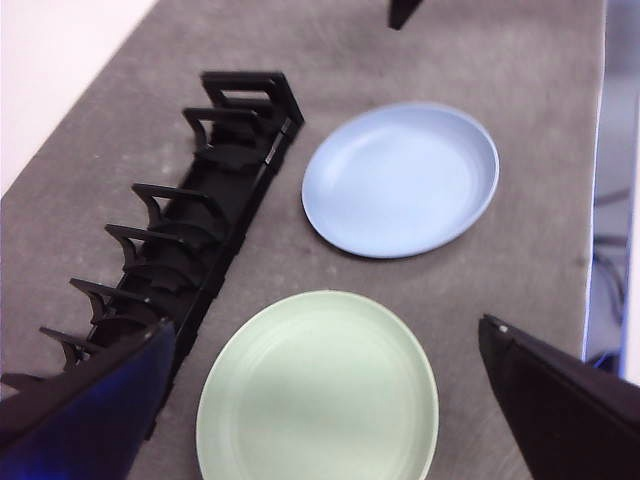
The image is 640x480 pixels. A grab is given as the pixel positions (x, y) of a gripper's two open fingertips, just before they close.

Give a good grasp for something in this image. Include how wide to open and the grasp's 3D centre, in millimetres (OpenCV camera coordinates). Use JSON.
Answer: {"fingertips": [[401, 101], [402, 128]], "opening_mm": 45, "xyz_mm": [88, -148, 533]}

